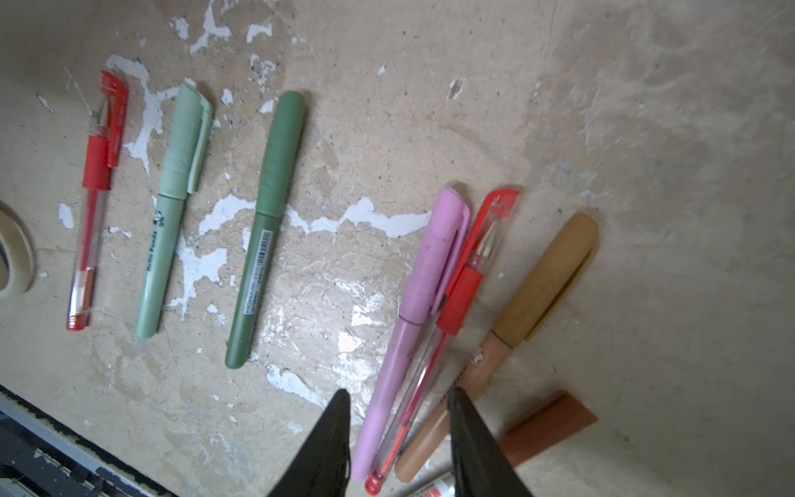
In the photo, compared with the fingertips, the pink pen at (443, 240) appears higher.
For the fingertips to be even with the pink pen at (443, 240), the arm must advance 4.8 cm.
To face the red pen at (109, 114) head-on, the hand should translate 16.9 cm left and 7.8 cm up.
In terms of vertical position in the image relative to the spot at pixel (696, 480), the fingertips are further up.
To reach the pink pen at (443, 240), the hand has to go right.
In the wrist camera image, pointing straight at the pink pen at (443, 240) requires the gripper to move up.
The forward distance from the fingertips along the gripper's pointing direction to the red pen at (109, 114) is 12.2 cm.
